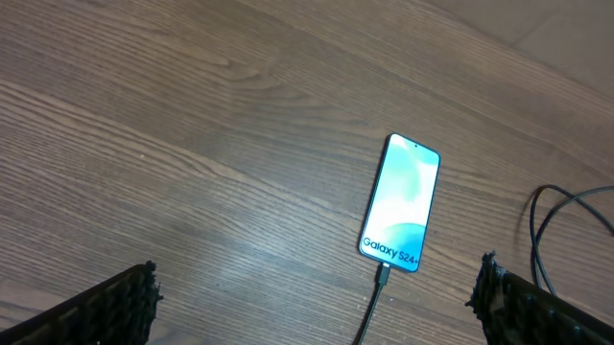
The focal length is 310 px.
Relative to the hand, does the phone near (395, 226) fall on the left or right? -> To reach the phone near (395, 226), the hand has to go right.
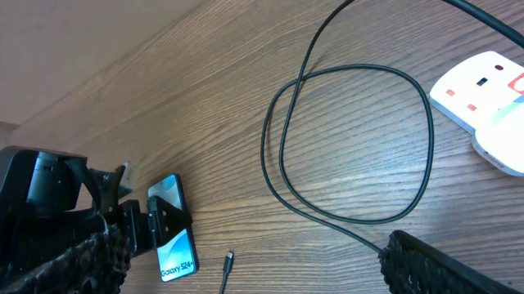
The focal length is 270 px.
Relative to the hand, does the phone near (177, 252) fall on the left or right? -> To reach the phone near (177, 252), the hand has to go left.
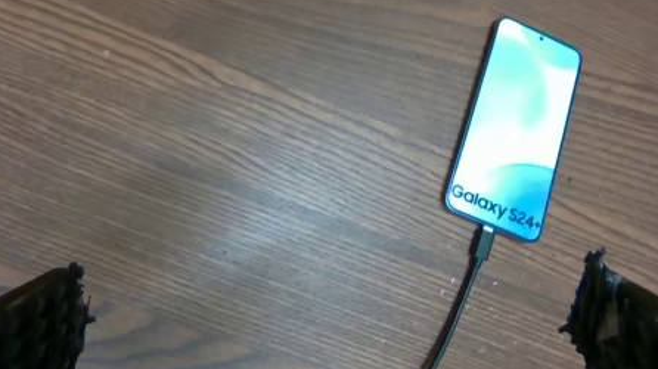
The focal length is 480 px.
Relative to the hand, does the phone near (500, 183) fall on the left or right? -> To reach the phone near (500, 183), the hand has to go right.
